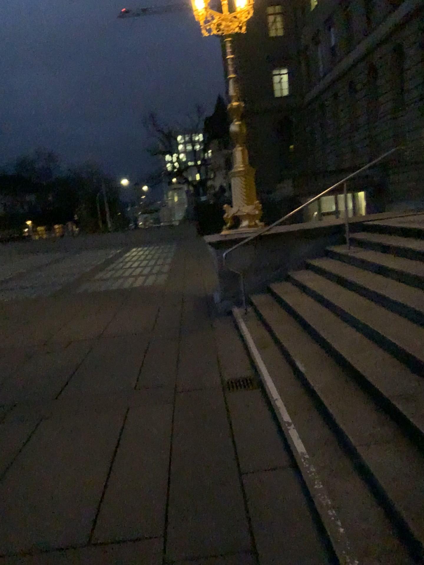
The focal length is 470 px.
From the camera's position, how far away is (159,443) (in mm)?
3268

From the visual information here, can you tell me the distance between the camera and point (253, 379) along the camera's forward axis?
4270 millimetres

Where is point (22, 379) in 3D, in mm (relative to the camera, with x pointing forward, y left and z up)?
(4715, 1891, -1035)

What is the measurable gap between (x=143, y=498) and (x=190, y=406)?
120 cm

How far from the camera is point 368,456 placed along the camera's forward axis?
244 cm

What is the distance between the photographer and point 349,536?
2066 millimetres

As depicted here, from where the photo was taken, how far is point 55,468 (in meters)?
3.07

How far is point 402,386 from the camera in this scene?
9.45 ft

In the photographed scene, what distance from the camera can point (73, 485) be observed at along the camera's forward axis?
286 cm

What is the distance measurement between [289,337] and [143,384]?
1488 millimetres

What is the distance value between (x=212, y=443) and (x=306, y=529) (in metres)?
1.04

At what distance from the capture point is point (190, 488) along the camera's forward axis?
2740mm

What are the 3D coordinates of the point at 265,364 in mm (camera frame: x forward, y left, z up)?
(4344, -498, -811)

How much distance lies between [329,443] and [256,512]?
632 mm

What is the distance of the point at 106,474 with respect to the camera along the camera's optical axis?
2945 millimetres

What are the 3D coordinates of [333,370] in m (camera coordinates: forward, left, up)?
(3.54, -0.92, -0.71)
